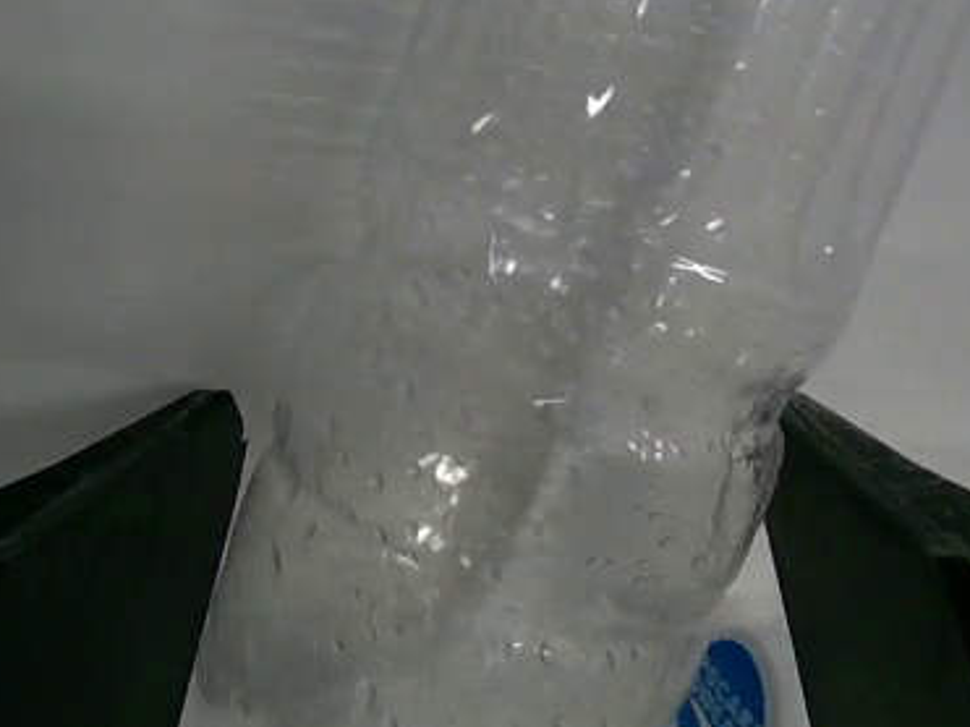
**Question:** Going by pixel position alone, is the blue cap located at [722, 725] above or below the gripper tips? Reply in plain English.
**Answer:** In the photo, the blue cap located at [722, 725] is below the gripper tips.

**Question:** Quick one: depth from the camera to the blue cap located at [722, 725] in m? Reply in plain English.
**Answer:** The depth is 0.159 metres.

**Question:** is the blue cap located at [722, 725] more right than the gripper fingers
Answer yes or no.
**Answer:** yes

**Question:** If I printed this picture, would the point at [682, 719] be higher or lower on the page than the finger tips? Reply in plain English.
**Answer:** The point at [682, 719] is lower in the picture.

